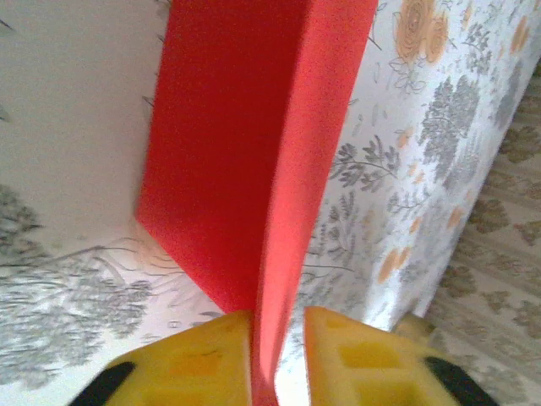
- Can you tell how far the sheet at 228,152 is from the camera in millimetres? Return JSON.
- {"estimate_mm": 90}
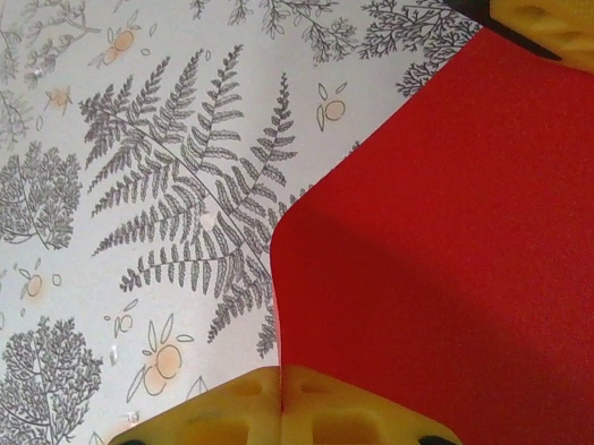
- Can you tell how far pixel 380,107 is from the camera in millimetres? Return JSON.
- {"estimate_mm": 142}
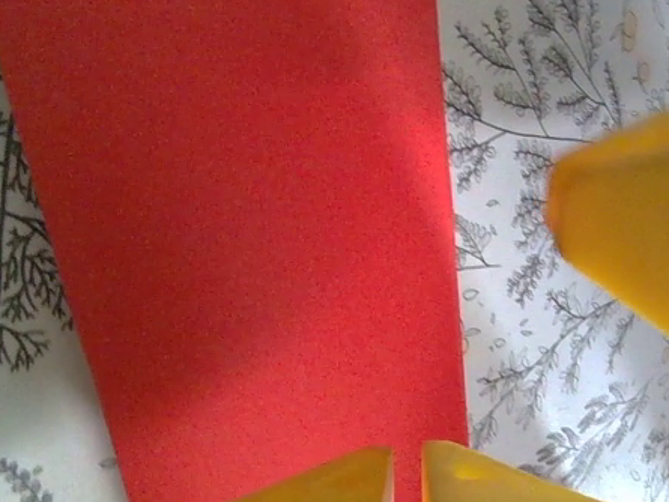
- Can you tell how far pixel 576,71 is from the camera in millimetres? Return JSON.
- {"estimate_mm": 183}
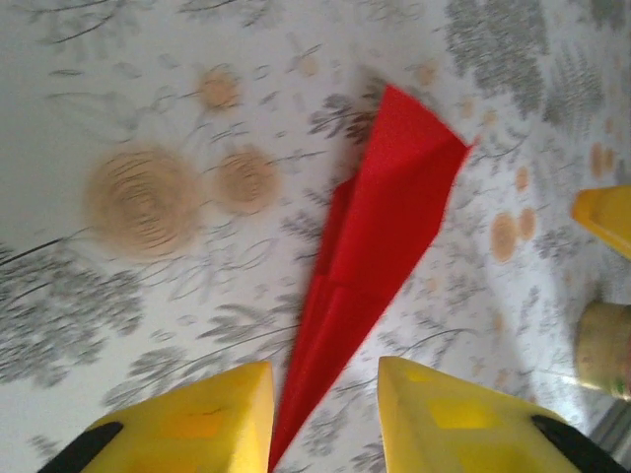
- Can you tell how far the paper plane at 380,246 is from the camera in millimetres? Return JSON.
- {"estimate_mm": 194}
